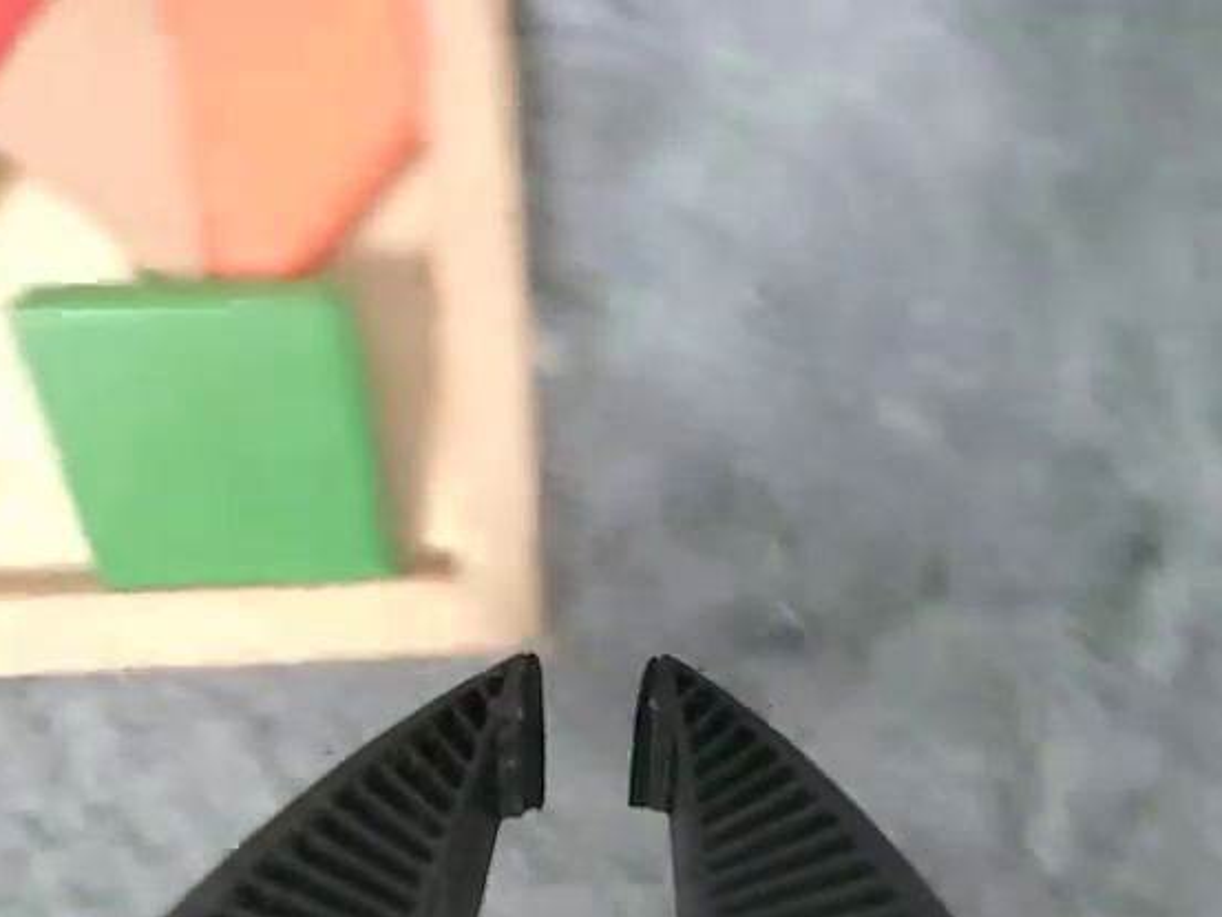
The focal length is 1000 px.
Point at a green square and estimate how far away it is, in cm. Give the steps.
Location: (206, 431)
Opposite edges: (57, 449), (380, 414)
Span in pixels = sqrt((380 - 57)**2 + (449 - 414)**2) = 325 px
Real span ~ 3.8 cm
Distance from the camera = focal length * real span / span in pixels = 1000 * 3.8 / 325 = 11.7 cm
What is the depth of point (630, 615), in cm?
14.3
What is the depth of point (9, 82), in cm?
12.0
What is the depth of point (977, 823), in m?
0.152
